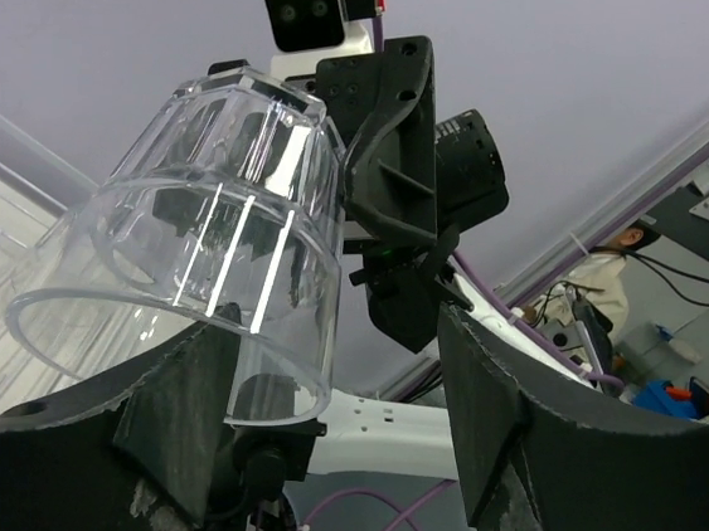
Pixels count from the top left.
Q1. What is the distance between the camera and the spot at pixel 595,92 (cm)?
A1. around 59.6 centimeters

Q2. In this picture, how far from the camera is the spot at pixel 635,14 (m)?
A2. around 0.555 meters

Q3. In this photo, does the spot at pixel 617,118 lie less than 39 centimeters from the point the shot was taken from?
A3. no

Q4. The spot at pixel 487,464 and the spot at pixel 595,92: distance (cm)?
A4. around 62.6 centimeters

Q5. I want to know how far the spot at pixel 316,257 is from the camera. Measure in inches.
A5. around 5.4 inches

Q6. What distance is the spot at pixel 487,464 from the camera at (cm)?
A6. around 9.2 centimeters

